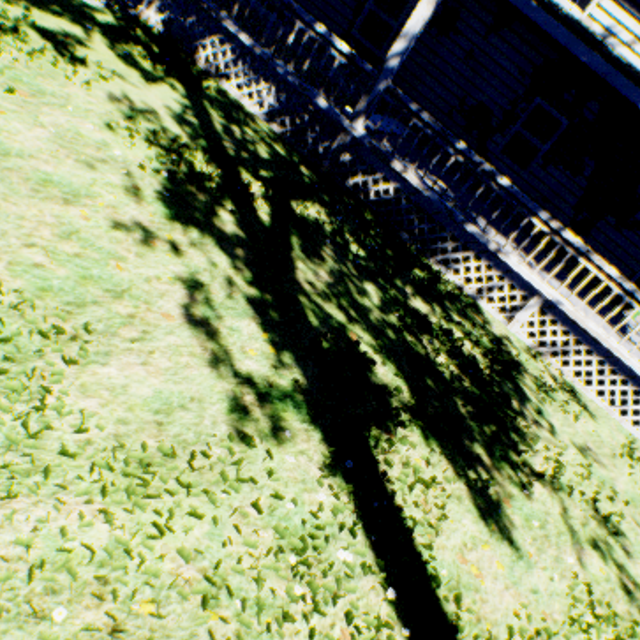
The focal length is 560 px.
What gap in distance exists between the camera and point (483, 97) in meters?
15.3

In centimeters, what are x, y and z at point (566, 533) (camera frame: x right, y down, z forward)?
(300, 260, 640)

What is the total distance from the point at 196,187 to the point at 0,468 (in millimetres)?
5389

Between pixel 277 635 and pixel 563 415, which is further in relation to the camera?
pixel 563 415

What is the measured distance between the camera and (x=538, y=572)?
5466mm

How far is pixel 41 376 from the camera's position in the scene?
4.06 metres

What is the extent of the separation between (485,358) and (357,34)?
10.9 m

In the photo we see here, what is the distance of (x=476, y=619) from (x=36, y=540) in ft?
11.4

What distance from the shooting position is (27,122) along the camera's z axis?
22.3 feet

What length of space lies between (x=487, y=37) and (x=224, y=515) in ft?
48.0

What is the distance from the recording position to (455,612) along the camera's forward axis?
4336mm

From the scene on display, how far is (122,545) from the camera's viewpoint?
10.9 feet

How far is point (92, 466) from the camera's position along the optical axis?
3643 mm

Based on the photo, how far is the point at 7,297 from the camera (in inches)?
177

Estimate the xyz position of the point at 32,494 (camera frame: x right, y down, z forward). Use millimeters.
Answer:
(-1696, 1054, 3311)

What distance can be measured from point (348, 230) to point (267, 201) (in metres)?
1.92

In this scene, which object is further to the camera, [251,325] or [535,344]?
[535,344]

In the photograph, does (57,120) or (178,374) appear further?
(57,120)

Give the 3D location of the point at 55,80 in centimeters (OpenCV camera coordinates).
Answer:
(-345, -305, 813)

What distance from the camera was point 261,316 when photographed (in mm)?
6371

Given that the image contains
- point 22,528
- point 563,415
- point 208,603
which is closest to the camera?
point 22,528

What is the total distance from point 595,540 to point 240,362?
4.99 m

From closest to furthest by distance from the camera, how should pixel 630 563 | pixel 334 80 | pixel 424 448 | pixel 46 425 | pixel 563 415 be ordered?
pixel 46 425
pixel 424 448
pixel 630 563
pixel 563 415
pixel 334 80
